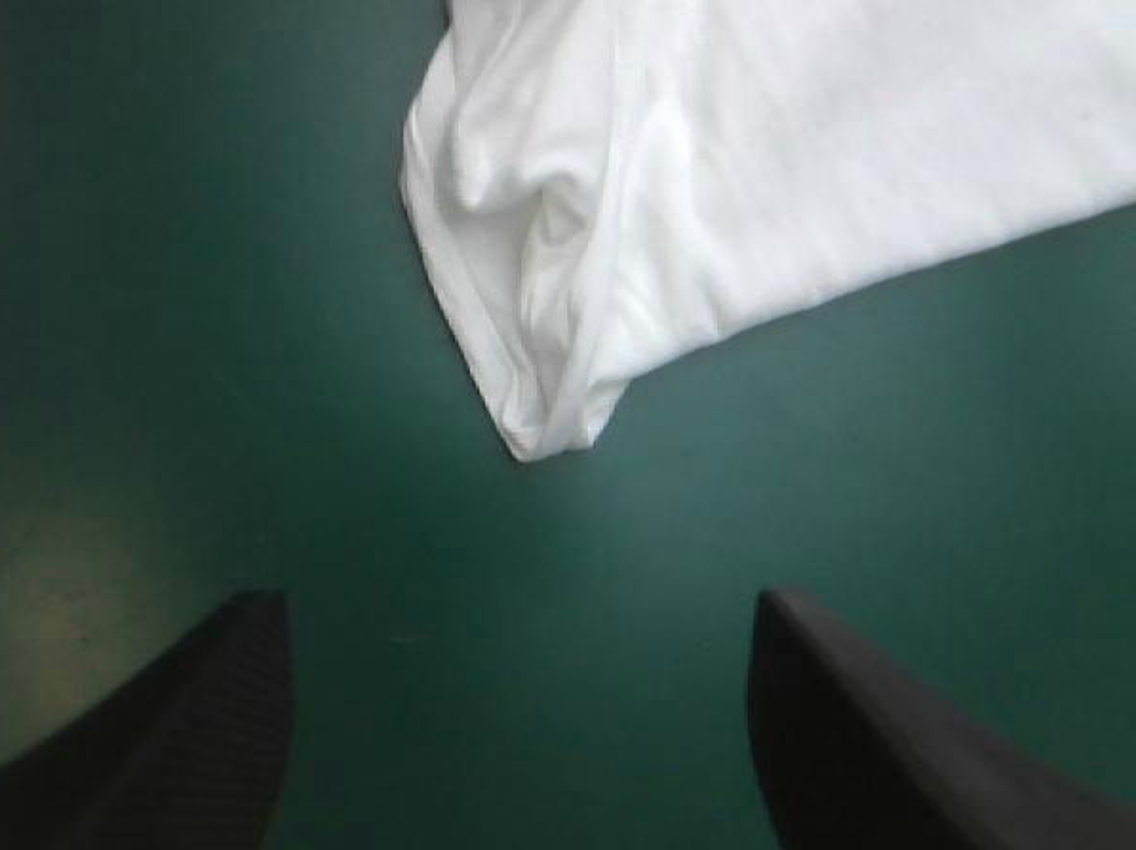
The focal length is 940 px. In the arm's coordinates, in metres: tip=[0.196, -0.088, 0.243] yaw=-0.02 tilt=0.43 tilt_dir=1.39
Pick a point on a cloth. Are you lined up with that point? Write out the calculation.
Cloth: at (644, 179)
Spot straight below the gripper: (487, 549)
Error right in the picture ≈ 0.049 m
Error up in the picture ≈ 0.106 m
Picture right, in the arm's axes = (cos(yaw), sin(yaw)) = (cos(-0.02), sin(-0.02)) = (1.000, -0.020)
Picture up, in the arm's axes = (-sin(yaw), cos(yaw)) = (0.020, 1.000)
Move = error right × picture right + error up × picture up = 0.049 × (1.000, -0.020) + 0.106 × (0.020, 1.000) = (0.051, 0.105) m
Target = tip + move = (0.196, -0.088) + (0.051, 0.105) = (0.247, 0.017) m
Length of the move = √(0.051² + 0.105²) = 0.117 m
Lined up (within 0.02 m)? 0.117 ≥ 0.02, so no
